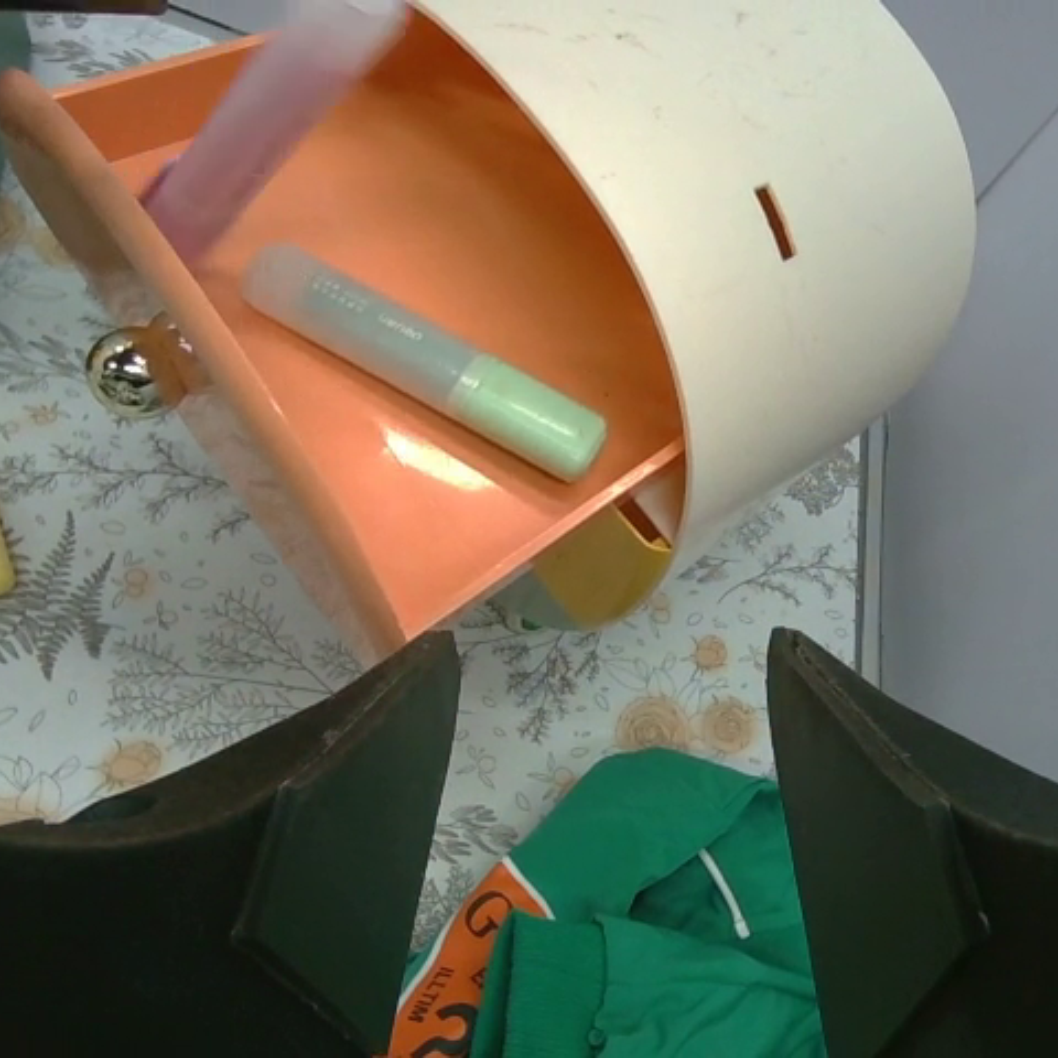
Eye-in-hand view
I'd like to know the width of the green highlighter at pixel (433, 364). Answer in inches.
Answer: 0.9 inches
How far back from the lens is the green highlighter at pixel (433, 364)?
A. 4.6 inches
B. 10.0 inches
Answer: B
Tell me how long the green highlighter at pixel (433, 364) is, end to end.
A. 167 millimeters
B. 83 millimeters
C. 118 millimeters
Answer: C
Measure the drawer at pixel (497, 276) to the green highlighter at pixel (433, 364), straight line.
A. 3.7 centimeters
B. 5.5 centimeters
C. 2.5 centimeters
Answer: B
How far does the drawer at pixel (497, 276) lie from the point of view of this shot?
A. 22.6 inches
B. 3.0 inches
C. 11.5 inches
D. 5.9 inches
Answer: C
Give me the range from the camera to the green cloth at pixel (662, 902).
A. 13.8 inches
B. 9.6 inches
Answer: A
